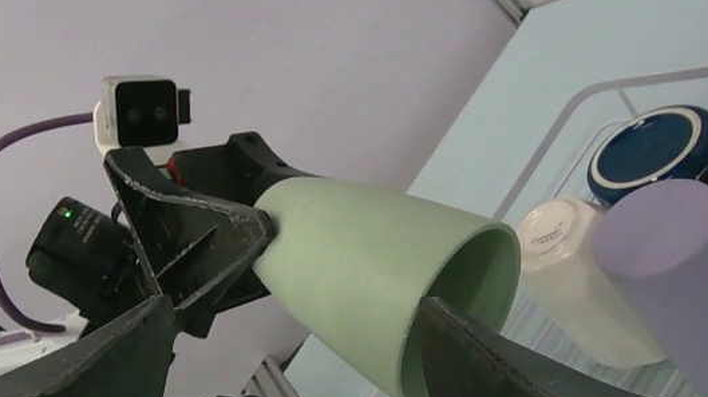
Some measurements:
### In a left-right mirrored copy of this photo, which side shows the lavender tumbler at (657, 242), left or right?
Left.

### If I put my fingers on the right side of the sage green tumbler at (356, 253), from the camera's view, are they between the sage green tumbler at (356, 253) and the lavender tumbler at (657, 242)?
Yes.

